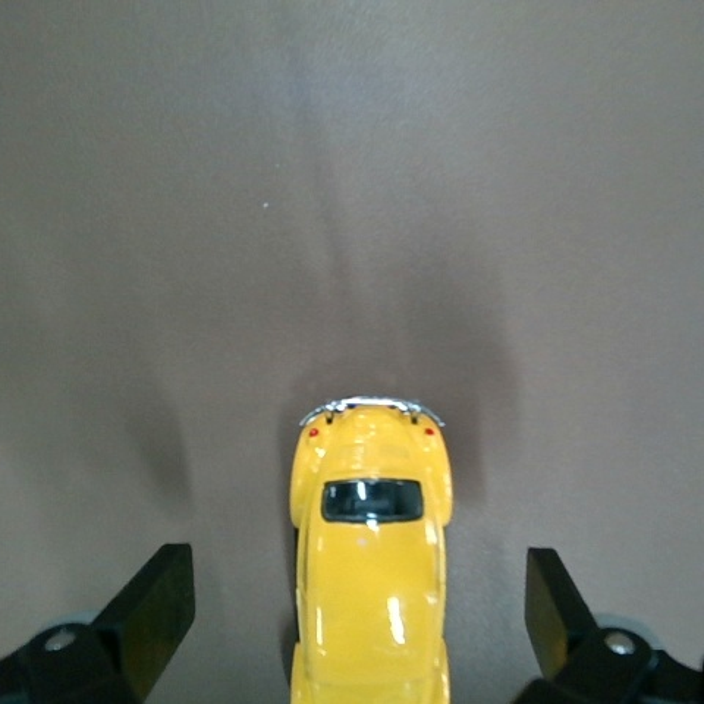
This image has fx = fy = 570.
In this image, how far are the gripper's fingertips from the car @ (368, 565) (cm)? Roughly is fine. Around 2 cm, I'd say.
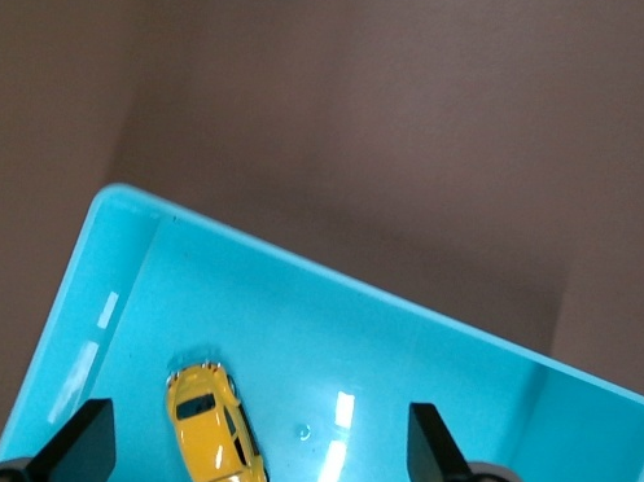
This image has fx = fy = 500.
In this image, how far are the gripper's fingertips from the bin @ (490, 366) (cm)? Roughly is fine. Around 25 cm, I'd say.
